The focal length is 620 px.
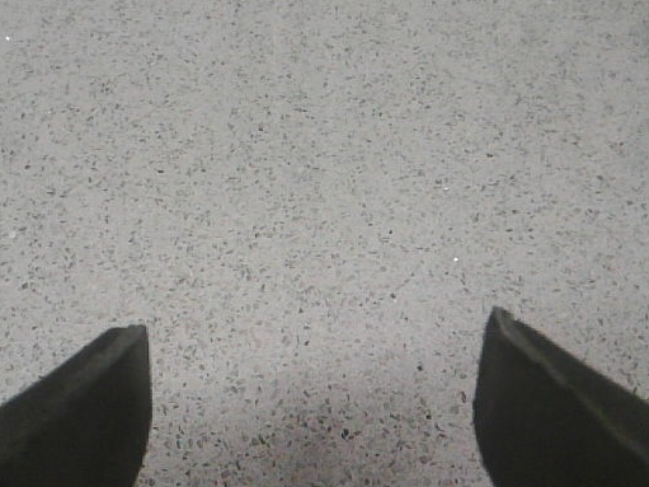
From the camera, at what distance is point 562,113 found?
0.330 meters

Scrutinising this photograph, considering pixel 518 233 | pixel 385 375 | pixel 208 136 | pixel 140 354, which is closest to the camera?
pixel 140 354

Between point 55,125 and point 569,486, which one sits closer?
point 569,486

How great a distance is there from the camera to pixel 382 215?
296 mm

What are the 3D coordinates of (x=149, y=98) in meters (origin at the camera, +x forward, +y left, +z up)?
(0.328, 0.093, 0.077)

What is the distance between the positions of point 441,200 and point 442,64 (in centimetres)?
9.1

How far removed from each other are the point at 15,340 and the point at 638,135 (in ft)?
1.023

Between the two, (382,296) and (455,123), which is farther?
(455,123)

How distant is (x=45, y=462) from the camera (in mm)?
80

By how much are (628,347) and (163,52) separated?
0.275 m

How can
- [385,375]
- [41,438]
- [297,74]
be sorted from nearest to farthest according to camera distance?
[41,438], [385,375], [297,74]

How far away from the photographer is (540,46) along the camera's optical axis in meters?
0.354

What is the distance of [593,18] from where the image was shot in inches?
14.42

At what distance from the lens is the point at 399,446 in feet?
0.806

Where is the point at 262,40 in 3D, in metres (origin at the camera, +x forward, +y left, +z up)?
(0.351, 0.036, 0.116)

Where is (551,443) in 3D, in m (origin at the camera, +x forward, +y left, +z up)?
(0.094, -0.033, -0.029)

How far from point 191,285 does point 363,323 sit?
0.078m

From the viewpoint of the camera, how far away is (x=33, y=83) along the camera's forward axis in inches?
13.03

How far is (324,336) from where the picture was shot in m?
0.266

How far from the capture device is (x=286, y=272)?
0.920ft

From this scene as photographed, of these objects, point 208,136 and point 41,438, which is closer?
point 41,438

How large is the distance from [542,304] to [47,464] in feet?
0.772

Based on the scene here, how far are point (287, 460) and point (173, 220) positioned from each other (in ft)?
0.395
